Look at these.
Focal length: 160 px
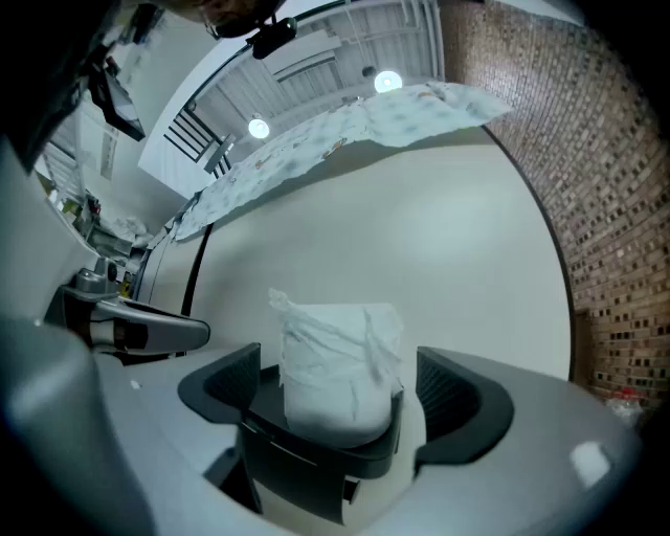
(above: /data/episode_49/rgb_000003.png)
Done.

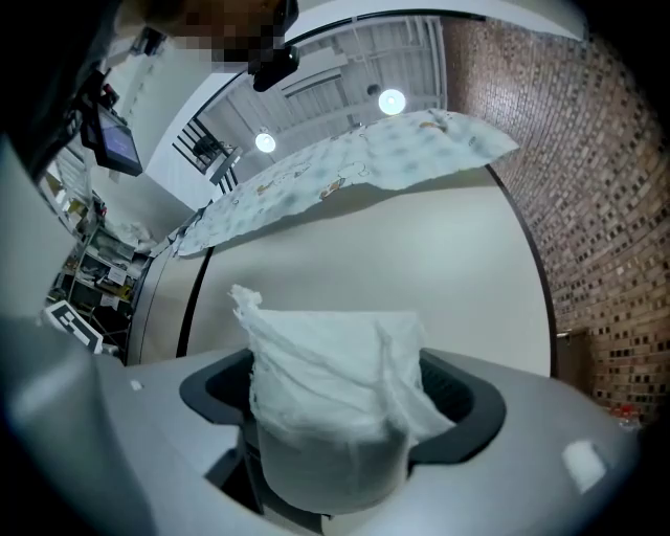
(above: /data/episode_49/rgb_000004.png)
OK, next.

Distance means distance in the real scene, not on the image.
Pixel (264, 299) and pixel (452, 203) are 38.8 centimetres apart.
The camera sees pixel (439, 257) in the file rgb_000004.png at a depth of 19.5 centimetres.
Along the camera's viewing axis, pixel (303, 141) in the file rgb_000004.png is 292.5 centimetres out.
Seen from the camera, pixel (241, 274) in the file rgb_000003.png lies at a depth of 32.2 centimetres.
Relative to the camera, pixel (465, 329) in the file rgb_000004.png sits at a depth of 14.7 centimetres.
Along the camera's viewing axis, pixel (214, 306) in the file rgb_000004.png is 38.4 centimetres out.
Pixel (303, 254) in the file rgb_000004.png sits 30.5 centimetres from the camera.
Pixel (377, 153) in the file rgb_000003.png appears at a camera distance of 26.6 centimetres.
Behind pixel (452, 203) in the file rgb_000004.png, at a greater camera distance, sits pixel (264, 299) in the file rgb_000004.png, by 8.7 centimetres.
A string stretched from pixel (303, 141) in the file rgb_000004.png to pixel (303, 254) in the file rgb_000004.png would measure 384.9 centimetres.
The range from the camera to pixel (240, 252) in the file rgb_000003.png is 35.4 centimetres.
